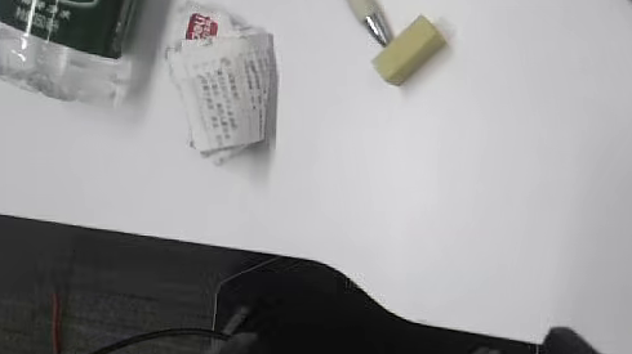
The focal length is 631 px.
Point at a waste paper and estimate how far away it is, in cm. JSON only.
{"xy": [226, 92], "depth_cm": 29.6}
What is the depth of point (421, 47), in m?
0.28
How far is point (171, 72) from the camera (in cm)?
32.4
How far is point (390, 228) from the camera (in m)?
0.32
